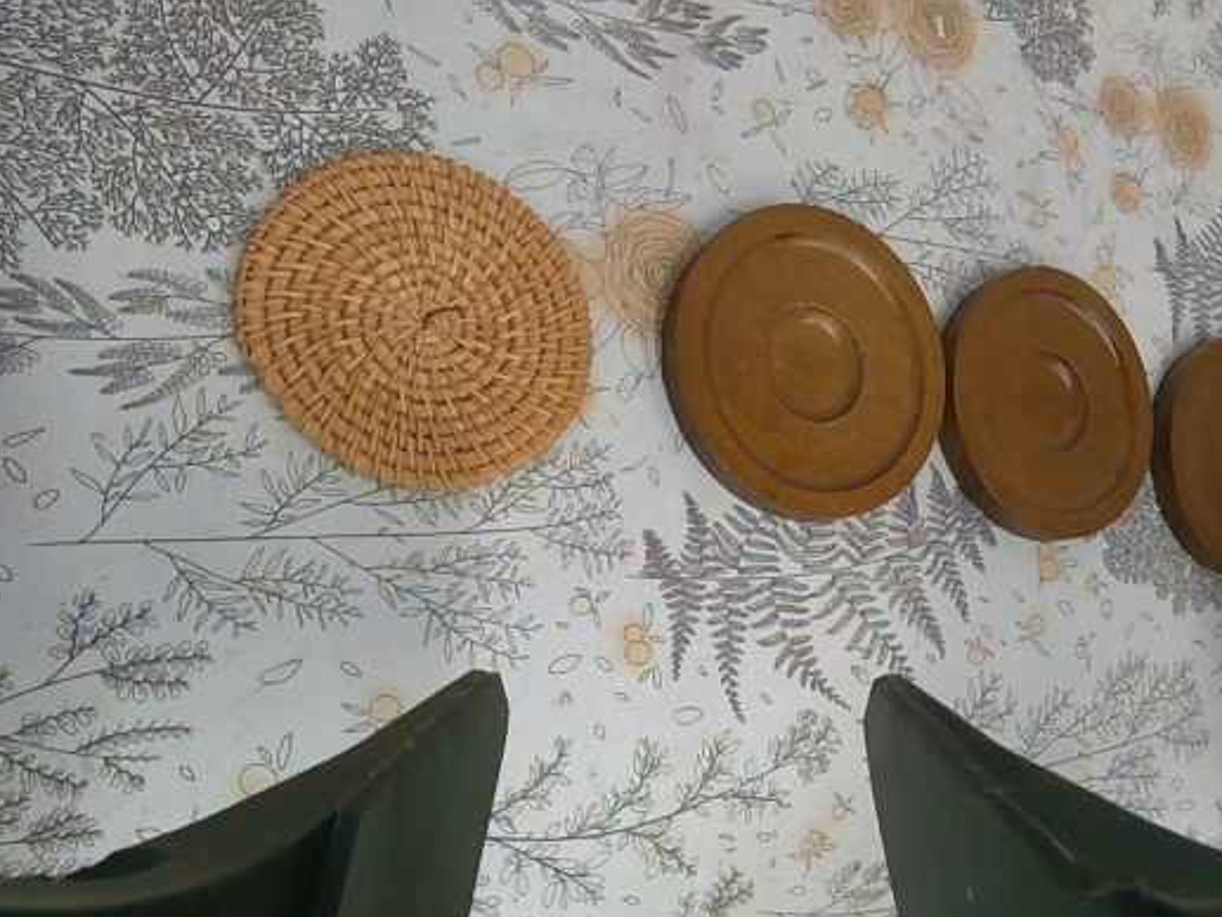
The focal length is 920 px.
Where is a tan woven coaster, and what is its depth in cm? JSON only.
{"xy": [412, 315], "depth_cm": 26.2}
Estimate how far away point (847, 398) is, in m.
0.324
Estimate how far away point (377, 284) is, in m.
0.258
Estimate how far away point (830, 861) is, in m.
0.320
